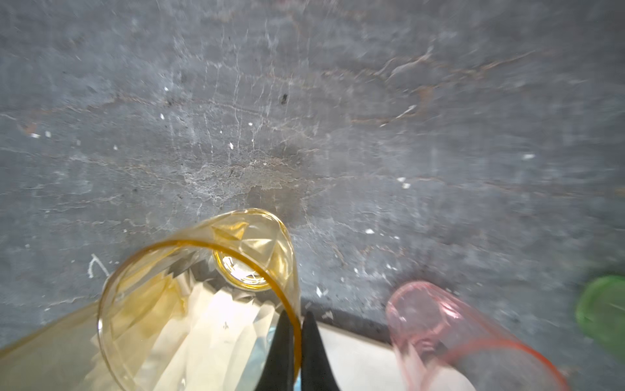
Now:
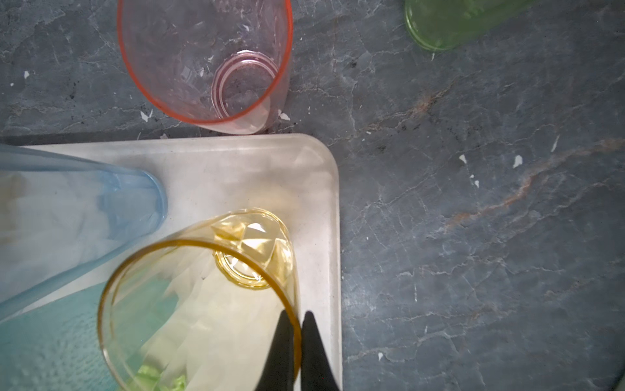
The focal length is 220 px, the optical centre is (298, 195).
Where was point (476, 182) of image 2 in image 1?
out of view
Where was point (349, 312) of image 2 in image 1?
out of view
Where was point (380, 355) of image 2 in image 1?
out of view
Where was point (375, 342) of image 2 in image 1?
out of view
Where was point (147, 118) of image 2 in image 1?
[321, 294]
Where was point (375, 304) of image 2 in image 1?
out of view
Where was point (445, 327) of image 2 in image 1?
out of view
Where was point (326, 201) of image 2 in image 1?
out of view
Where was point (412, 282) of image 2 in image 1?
out of view
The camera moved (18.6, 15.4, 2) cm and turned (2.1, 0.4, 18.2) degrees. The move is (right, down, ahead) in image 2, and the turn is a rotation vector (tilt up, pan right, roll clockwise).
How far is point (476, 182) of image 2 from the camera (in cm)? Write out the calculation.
In image 1: out of view, so can't triangulate
Depth ≈ 19.4 cm
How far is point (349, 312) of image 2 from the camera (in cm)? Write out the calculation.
In image 1: out of view, so can't triangulate
Depth ≈ 20.7 cm
